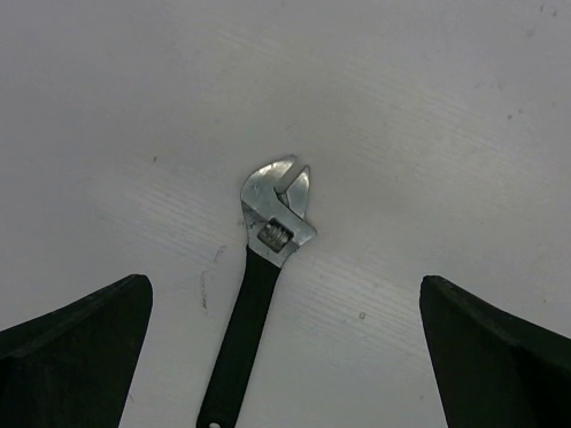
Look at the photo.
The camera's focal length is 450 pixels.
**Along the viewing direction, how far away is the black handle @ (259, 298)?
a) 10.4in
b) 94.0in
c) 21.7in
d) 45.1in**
a

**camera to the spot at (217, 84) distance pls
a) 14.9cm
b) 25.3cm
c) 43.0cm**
b

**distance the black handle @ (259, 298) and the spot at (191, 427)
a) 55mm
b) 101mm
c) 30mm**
b

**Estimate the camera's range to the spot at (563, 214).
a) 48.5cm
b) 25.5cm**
b

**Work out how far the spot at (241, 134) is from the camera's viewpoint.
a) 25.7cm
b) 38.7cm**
a

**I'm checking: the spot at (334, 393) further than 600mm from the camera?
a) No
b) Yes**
a

